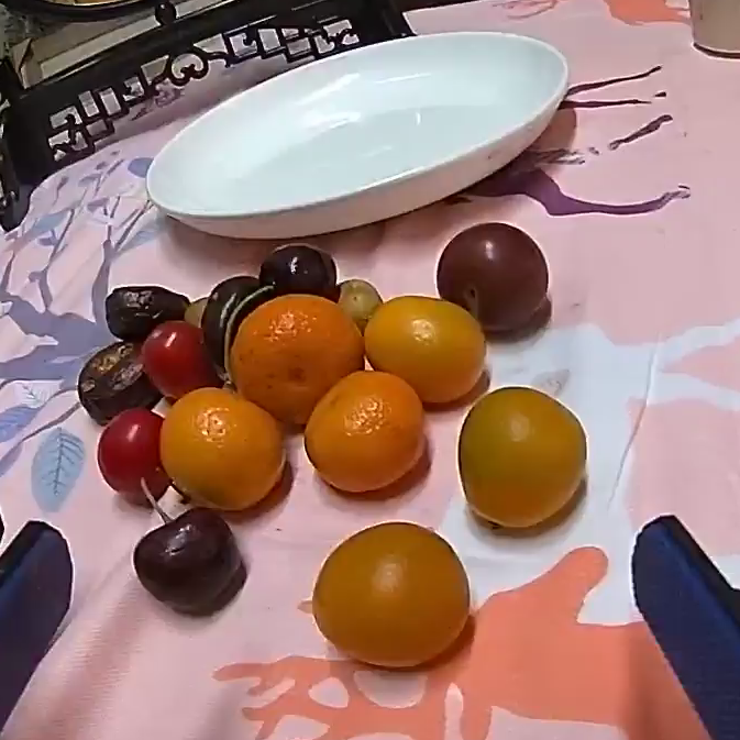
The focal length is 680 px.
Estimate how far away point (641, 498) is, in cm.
17.3
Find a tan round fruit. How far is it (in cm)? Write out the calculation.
Pixel: (520, 446)
Endpoints: (522, 387), (522, 528)
Size in the image = 528 - 387 = 141 px
Actual size ≈ 3.7 cm
Distance = focal length * actual size / size in the image = 680 * 3.7 / 141 = 17.8 cm
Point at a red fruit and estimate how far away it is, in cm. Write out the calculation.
Pixel: (130, 461)
Endpoints: (127, 410), (135, 500)
Size in the image = sqrt((135 - 127)^2 + (500 - 410)^2) = 90 px
Actual size ≈ 3.1 cm
Distance = focal length * actual size / size in the image = 680 * 3.1 / 90 = 23.4 cm
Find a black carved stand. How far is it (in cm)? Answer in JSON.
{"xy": [324, 9], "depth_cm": 55.2}
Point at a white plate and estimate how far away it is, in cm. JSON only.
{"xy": [367, 133], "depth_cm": 42.5}
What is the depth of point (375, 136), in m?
0.413
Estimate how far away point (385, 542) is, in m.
0.155
